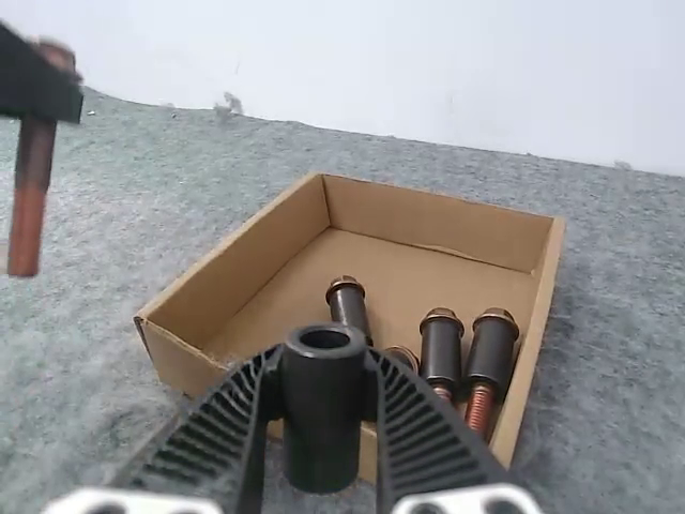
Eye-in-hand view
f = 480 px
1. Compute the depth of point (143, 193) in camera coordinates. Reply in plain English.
Seen from the camera, point (143, 193) lies at a depth of 0.381 m.
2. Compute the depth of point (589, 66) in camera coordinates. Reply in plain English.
Seen from the camera, point (589, 66) lies at a depth of 0.343 m.
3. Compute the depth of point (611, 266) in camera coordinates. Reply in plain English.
Seen from the camera, point (611, 266) lies at a depth of 0.275 m.
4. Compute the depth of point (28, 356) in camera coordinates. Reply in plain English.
Seen from the camera, point (28, 356) lies at a depth of 0.248 m.
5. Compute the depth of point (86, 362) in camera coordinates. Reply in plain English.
Seen from the camera, point (86, 362) lies at a depth of 0.241 m.
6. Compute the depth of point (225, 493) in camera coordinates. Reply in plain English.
Seen from the camera, point (225, 493) lies at a depth of 0.075 m.
